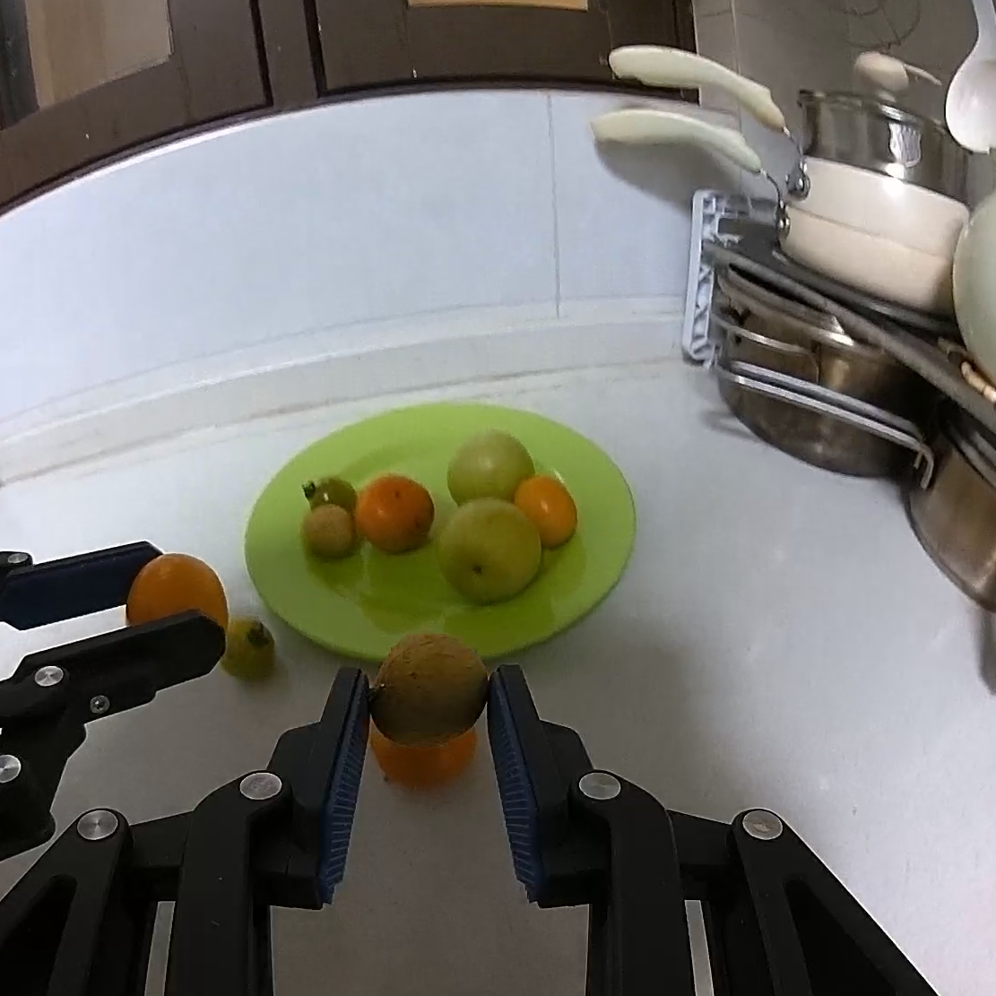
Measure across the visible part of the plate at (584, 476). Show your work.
Physical size: about 21.6 cm
Opposite edges: (244, 536), (636, 526)
Size in pixels = sqrt((636 - 244)^2 + (536 - 526)^2) = 392 px
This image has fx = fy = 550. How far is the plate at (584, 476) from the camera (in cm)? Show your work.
Distance = focal length * physical size / size in pixels = 550 * 21.6 / 392 = 30.3 cm
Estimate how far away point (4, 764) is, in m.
0.071
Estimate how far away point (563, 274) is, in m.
0.422
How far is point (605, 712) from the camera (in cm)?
21.9
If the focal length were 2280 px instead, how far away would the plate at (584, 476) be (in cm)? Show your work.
Distance = focal length * physical size / size in pixels = 2280 * 21.6 / 392 = 125.6 cm
